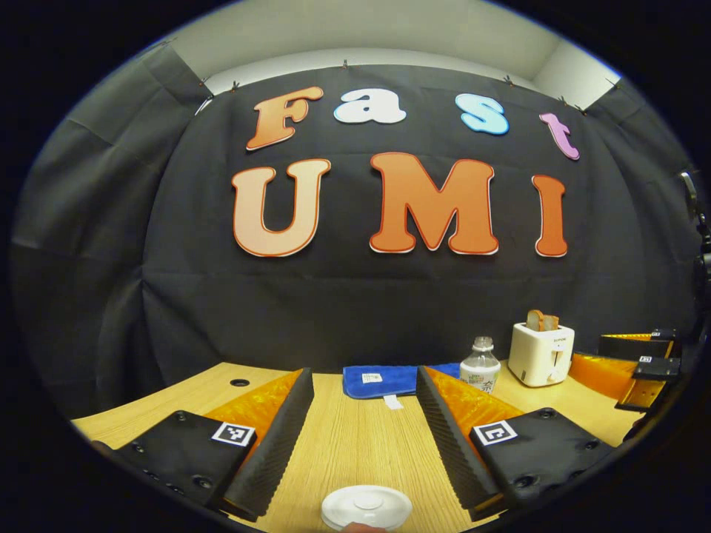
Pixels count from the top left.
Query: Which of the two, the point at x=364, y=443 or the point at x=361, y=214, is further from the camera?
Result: The point at x=361, y=214
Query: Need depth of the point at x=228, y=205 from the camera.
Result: Approx. 0.661 meters
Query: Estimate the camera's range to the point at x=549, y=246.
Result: Approx. 0.529 meters
